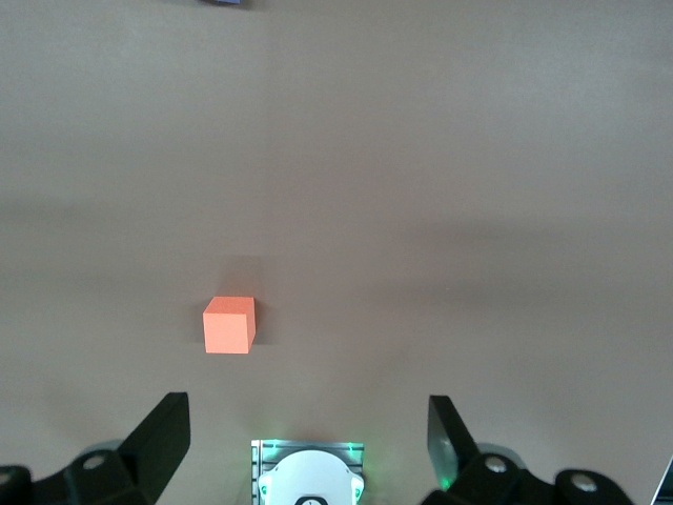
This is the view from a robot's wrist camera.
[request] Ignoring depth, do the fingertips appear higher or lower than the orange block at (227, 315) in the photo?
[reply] Lower.
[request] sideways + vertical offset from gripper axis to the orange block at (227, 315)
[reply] Left 14.0 cm; down 7.0 cm.
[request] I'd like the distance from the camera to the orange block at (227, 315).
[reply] Around 56.2 cm.
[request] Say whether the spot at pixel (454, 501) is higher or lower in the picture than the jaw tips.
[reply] Lower.
